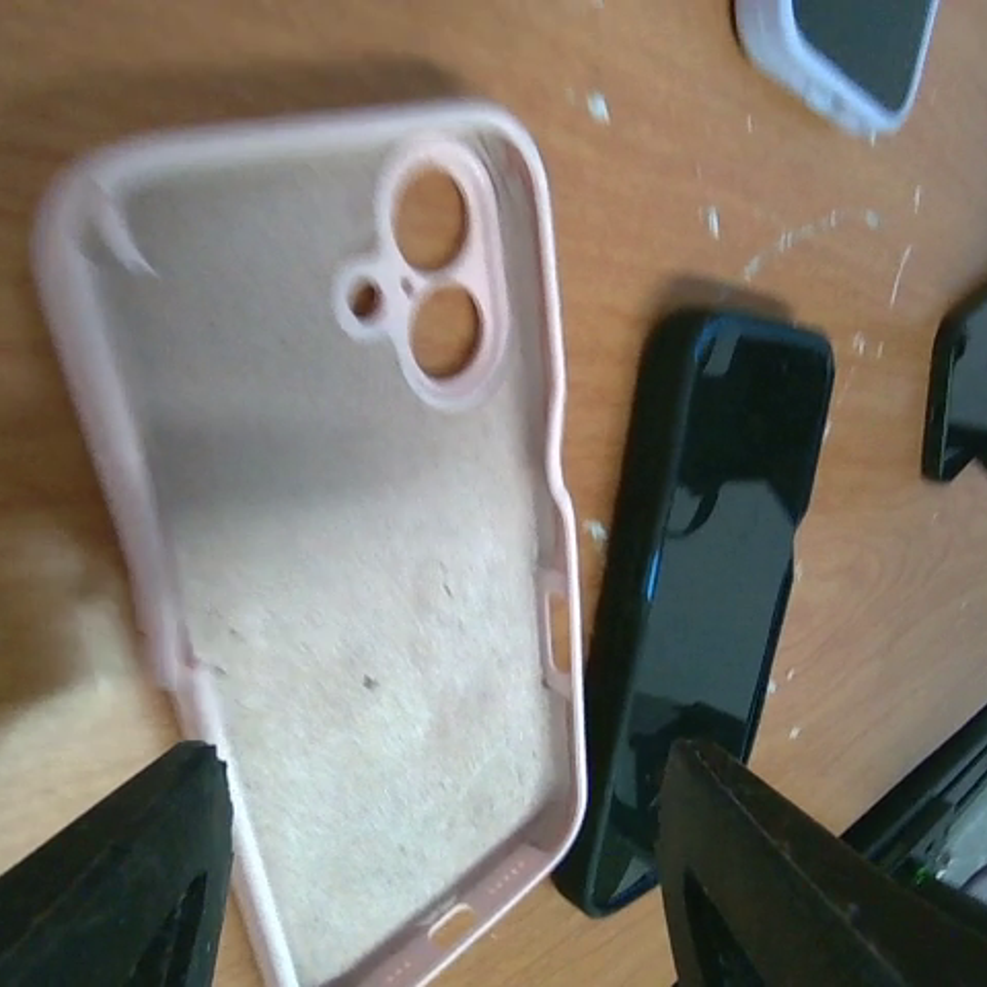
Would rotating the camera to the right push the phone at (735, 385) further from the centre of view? no
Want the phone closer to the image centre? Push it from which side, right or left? right
